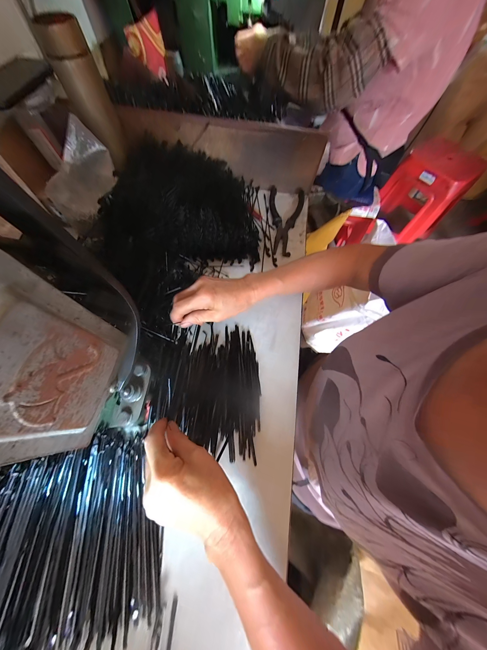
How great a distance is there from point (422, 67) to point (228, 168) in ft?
1.70

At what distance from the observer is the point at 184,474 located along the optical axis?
17.7 centimetres

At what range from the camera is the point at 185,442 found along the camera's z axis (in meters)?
0.21

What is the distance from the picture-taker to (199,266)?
0.40 meters

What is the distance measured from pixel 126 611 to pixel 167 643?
53 mm

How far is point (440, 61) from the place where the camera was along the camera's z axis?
478mm

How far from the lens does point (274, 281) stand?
296 mm

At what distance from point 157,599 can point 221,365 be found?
262 mm

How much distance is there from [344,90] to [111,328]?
0.71 metres

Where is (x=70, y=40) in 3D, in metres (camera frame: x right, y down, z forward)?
(-0.246, -0.405, 0.292)

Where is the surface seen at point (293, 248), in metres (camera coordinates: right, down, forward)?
(0.103, -0.156, 0.419)

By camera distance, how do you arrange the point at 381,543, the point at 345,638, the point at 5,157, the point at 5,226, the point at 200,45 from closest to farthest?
the point at 381,543, the point at 5,226, the point at 345,638, the point at 5,157, the point at 200,45

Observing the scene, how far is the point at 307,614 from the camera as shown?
0.618 feet

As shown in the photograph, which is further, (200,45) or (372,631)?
(200,45)

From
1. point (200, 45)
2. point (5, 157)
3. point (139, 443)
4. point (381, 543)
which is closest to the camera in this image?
point (381, 543)

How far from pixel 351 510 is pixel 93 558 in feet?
0.92

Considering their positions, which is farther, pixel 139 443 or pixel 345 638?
pixel 345 638

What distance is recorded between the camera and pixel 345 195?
2.565 ft

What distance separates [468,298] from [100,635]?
0.49 metres

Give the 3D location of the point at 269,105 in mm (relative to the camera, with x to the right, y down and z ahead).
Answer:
(78, -657, 613)

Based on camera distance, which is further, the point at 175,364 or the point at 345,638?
the point at 345,638

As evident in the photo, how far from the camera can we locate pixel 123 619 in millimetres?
212

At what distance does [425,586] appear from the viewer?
14.7 cm
